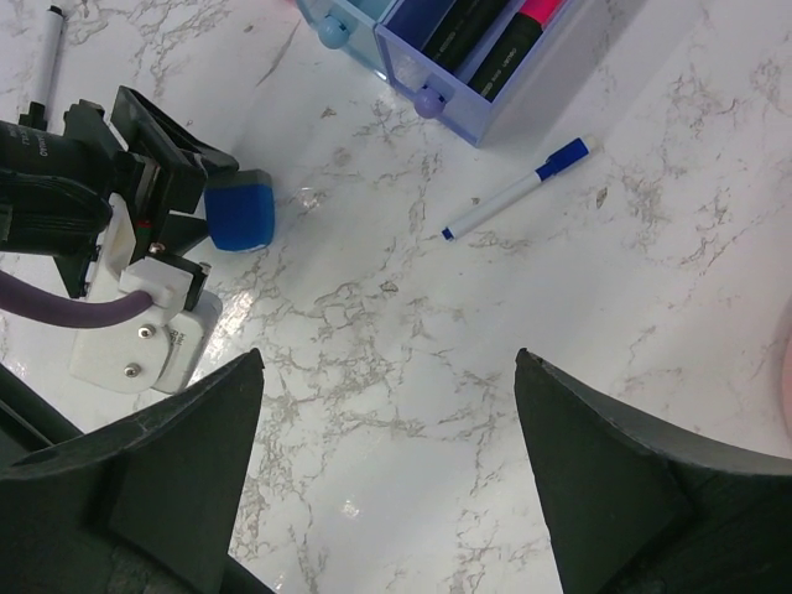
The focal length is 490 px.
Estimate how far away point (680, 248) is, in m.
0.308
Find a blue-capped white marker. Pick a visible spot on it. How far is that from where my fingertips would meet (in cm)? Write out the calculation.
Where the fingertips would meet: at (387, 365), depth ≈ 14.9 cm
Blue-capped white marker: at (514, 188), depth ≈ 31.3 cm
Ahead = object depth - fingertip depth = 31.3 - 14.9 = 16.4 cm
Right of the fingertips ≈ 8.0 cm
Down from the fingertips ≈ -9.1 cm
Total distance = √(ahead² + right² + down²) = √(16.4² + 8.0² + (-9.1)²) = 20.4 cm
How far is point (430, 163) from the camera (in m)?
0.326
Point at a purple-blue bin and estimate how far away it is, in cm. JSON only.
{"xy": [452, 110], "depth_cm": 29.0}
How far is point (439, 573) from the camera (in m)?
0.333
